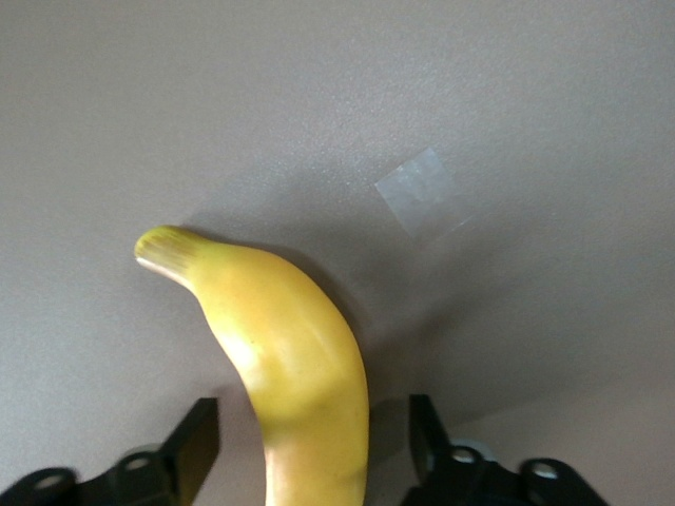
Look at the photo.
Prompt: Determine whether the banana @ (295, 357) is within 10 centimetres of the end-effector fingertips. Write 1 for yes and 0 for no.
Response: 1

